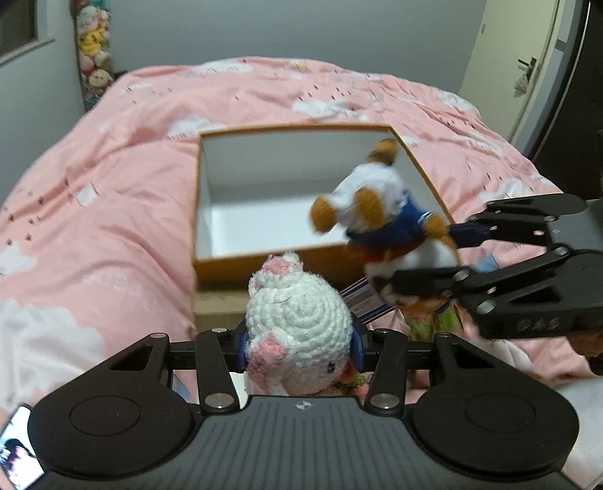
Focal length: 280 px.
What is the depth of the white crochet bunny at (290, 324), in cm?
11.9
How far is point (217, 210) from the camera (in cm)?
42.9
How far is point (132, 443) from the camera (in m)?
0.040
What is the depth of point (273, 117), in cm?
61.1
